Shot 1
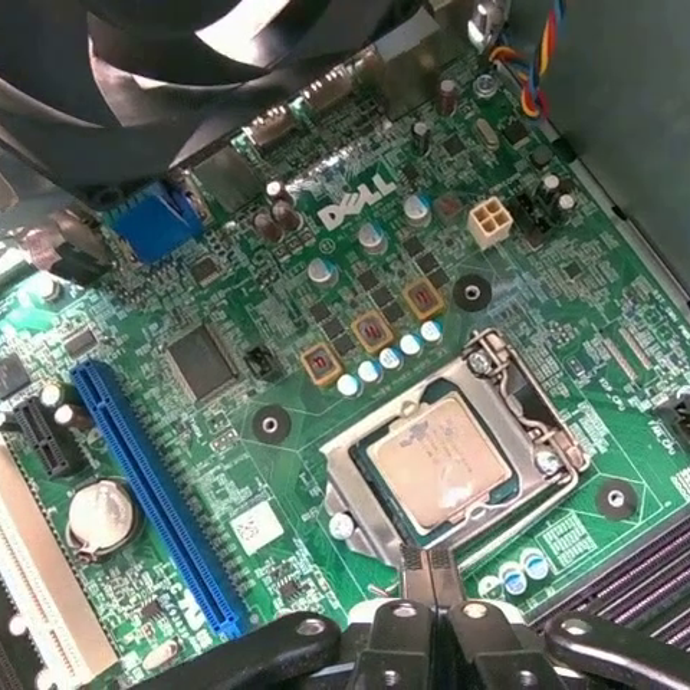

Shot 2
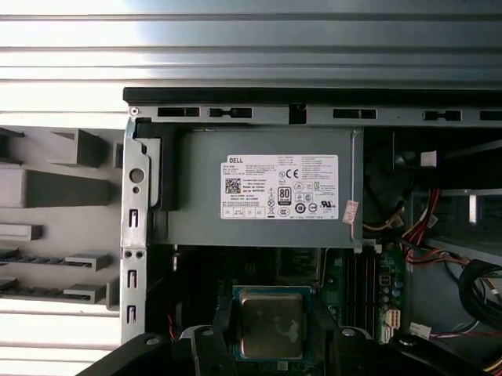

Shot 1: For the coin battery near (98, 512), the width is 0.02 m.
